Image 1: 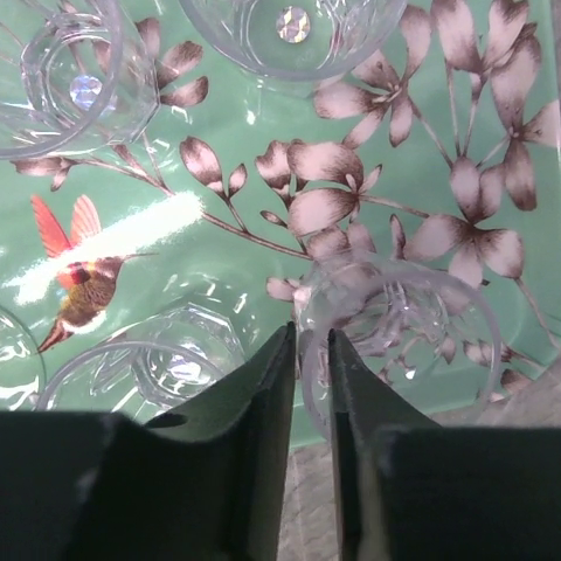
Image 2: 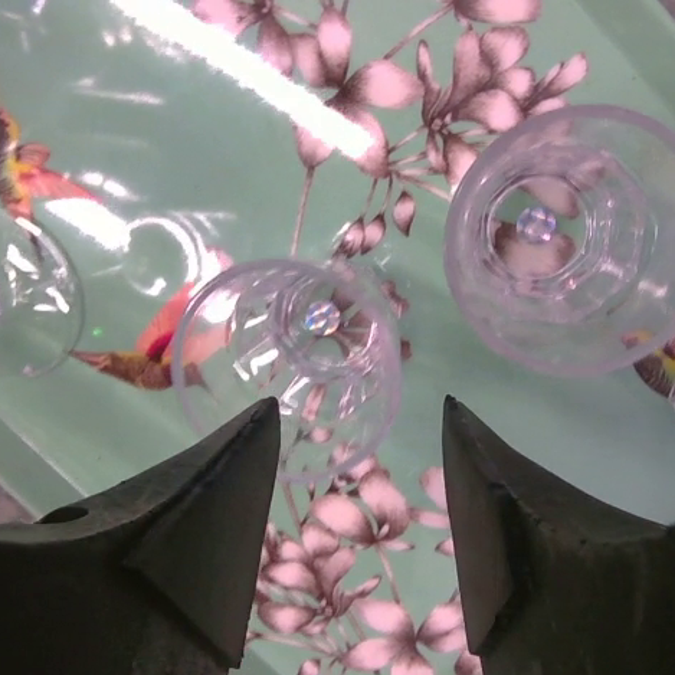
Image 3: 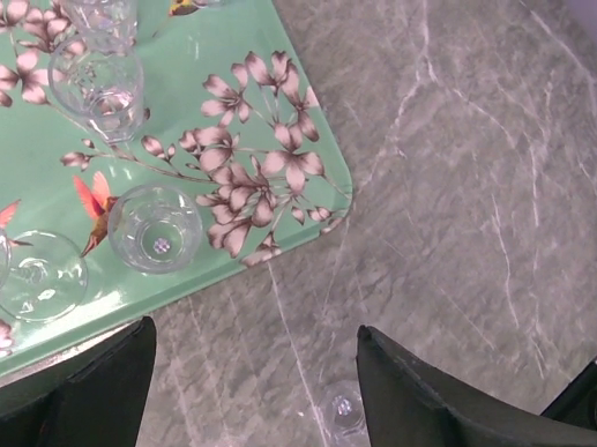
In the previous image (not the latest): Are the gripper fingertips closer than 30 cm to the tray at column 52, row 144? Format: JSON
{"value": true}
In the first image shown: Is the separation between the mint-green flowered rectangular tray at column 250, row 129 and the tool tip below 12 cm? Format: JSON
{"value": true}
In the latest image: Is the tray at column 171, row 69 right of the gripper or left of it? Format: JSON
{"value": "left"}
